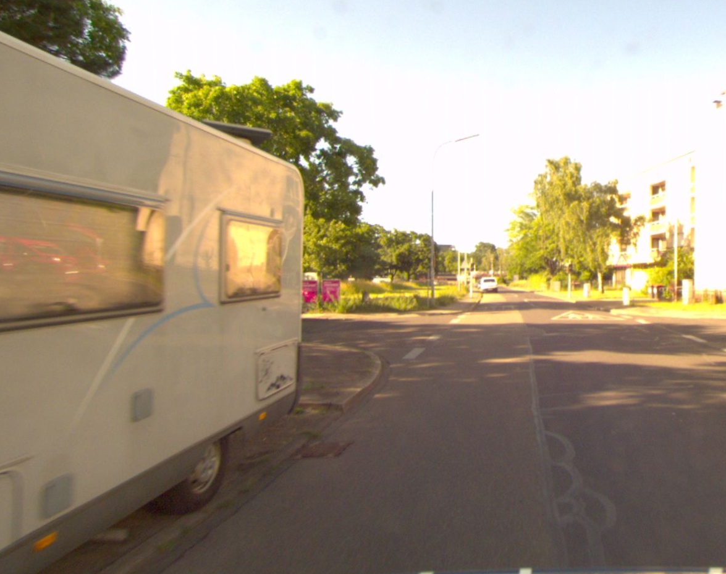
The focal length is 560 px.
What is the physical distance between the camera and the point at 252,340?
15.6 feet

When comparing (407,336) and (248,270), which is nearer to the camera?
(248,270)

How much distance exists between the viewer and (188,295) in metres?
3.95

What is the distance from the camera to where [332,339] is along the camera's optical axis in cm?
1620

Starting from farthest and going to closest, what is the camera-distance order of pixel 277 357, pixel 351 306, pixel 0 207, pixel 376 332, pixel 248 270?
pixel 351 306, pixel 376 332, pixel 277 357, pixel 248 270, pixel 0 207

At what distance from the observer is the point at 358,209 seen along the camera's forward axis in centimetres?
3163

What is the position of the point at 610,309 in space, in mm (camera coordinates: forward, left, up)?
(26656, -12778, -1189)

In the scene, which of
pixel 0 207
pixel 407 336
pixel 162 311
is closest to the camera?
pixel 0 207

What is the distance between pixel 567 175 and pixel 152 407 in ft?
157

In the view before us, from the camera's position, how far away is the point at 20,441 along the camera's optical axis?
2870 millimetres

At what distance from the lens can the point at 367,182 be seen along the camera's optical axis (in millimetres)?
35994

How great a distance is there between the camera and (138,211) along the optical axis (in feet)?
11.5

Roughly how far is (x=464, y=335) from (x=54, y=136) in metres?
14.1

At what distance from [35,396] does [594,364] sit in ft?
29.2

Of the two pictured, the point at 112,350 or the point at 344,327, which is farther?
the point at 344,327

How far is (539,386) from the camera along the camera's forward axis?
821cm

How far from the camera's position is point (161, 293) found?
12.2 feet

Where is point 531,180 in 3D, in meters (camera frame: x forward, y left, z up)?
(50.68, -16.07, 10.02)

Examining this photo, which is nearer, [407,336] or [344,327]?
[407,336]

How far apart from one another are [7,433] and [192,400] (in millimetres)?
1325

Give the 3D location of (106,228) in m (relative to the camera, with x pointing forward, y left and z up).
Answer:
(3.29, 1.18, 0.29)

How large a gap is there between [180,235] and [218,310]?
681mm

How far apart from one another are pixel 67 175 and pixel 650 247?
59463 mm
